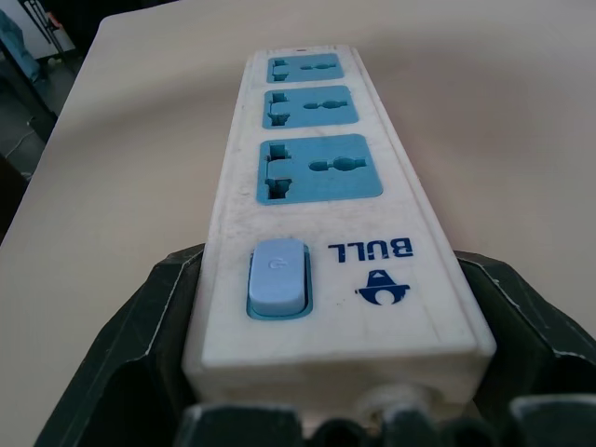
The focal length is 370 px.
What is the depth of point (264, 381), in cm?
6.3
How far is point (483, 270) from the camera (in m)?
0.072
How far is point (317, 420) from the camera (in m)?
0.070
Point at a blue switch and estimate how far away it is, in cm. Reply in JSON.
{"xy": [276, 277], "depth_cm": 6.9}
